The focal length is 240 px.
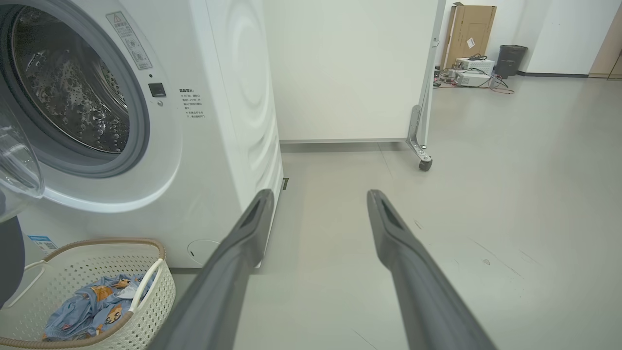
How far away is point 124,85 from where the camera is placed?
366 millimetres

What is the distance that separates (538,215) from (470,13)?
262.6 centimetres

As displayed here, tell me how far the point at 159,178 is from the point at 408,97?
0.940m

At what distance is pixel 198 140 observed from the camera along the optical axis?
39.7 centimetres

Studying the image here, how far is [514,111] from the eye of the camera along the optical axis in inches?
59.31

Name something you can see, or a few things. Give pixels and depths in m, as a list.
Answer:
- basket [104, 244]: 0.532 m
- clothes [93, 302]: 0.483 m
- cardboard box [469, 34]: 2.397 m
- machine [218, 122]: 0.380 m

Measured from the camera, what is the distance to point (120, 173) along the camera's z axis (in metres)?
0.462

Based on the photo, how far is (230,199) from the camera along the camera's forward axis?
1.525 ft

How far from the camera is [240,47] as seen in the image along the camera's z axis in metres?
0.469

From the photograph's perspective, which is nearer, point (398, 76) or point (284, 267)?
point (284, 267)

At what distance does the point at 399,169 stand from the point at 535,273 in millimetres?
558

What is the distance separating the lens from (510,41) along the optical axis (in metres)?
2.413

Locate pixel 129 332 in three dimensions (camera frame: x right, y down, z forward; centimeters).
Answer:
(-31.2, 24.5, 40.2)

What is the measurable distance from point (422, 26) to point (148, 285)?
3.705 ft

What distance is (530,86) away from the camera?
1997 mm

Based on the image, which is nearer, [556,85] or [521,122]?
[521,122]

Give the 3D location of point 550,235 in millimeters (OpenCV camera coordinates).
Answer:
(703, 124, 653)

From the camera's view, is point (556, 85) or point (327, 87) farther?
point (556, 85)
